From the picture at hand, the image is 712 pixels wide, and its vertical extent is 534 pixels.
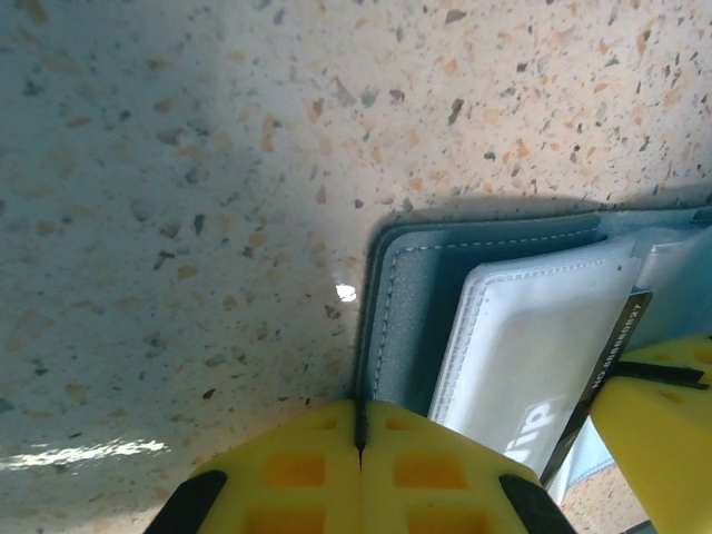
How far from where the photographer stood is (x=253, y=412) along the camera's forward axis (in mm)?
83

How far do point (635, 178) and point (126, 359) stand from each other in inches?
4.65

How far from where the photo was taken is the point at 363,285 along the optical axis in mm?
81

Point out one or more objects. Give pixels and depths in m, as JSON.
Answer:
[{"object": "tabletop", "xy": [223, 167], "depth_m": 0.060}]

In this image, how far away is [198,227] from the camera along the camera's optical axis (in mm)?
62

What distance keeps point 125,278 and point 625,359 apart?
0.127m

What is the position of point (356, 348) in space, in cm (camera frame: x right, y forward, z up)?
(0.0, 8.8, -1.7)

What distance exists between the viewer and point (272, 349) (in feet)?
0.256

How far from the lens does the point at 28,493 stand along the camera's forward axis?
69 millimetres

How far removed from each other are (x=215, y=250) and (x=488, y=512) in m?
0.052

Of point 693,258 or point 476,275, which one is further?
point 693,258

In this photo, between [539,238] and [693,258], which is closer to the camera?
[539,238]

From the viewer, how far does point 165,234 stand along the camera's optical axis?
61 millimetres

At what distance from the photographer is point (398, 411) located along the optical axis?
0.084 m

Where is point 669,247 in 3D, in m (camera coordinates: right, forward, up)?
(0.080, 0.109, 0.005)

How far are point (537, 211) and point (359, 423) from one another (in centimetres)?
5.9

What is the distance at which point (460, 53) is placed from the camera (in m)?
0.069

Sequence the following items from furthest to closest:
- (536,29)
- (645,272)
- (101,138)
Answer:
(645,272) > (536,29) > (101,138)
